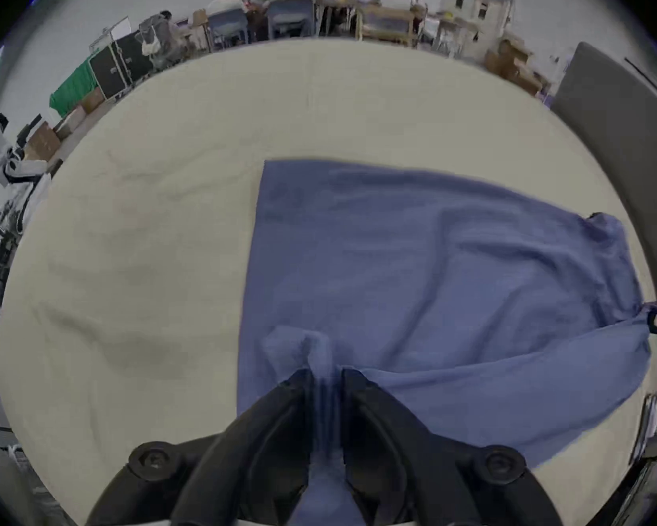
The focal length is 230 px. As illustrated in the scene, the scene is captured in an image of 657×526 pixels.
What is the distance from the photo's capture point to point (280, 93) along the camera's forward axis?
30.6 centimetres

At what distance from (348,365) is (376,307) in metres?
0.047

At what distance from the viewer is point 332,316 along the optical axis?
0.522 feet

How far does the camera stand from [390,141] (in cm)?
23.7

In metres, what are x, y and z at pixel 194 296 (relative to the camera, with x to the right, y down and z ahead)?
(-0.101, 0.024, 0.150)

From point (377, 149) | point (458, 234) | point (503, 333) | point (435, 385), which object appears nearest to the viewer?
point (435, 385)

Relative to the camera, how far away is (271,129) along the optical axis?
24.8 centimetres

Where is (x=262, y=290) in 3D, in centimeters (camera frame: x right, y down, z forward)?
(-4.6, 1.9, 15.4)

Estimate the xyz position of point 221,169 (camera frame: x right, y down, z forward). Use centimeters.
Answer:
(-11.4, -10.2, 21.4)

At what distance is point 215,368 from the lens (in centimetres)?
12.8

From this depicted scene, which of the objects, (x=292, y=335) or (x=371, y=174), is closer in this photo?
(x=292, y=335)

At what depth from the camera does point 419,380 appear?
127 mm

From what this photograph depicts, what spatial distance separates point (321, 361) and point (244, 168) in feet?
0.651

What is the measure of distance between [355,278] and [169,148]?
0.314 metres

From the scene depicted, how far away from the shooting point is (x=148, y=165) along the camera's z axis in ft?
0.760

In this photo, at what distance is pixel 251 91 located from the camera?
0.319 metres

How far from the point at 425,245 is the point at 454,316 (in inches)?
2.56

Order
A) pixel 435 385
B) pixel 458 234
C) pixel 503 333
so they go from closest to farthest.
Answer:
pixel 435 385
pixel 503 333
pixel 458 234

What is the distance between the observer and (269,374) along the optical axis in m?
0.135

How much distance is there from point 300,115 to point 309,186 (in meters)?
0.149

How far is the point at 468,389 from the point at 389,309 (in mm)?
85

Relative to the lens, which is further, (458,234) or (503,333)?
(458,234)
